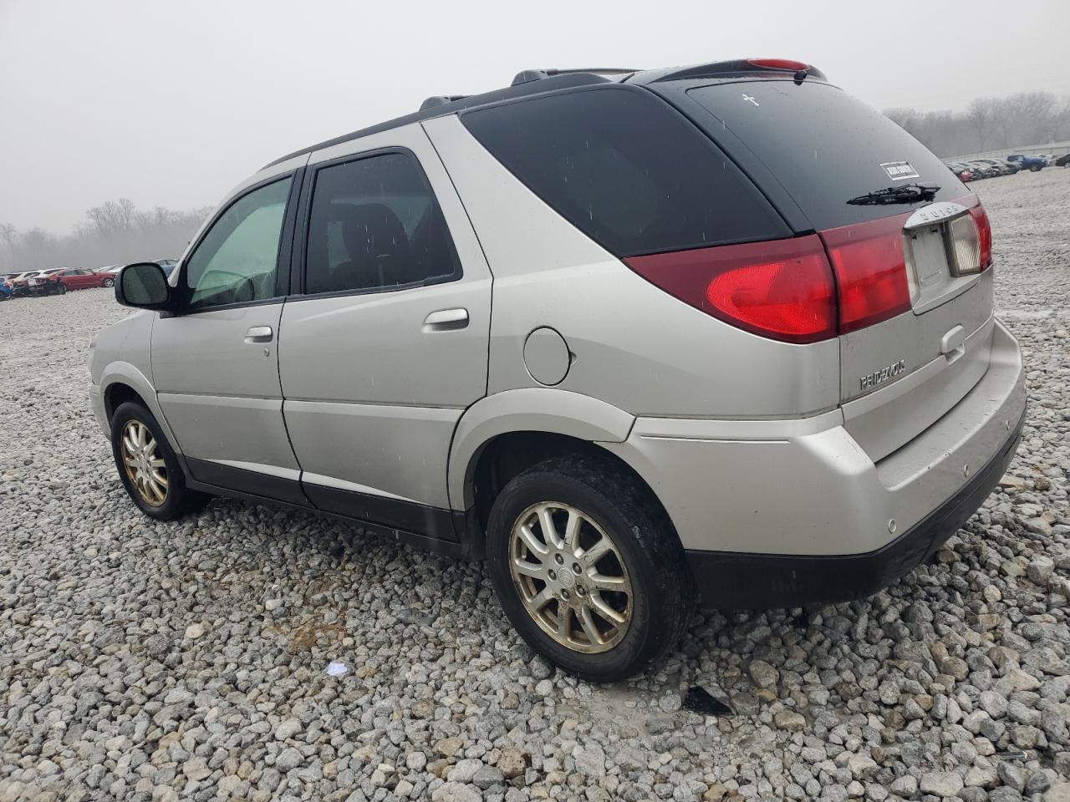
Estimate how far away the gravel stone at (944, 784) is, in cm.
199.2
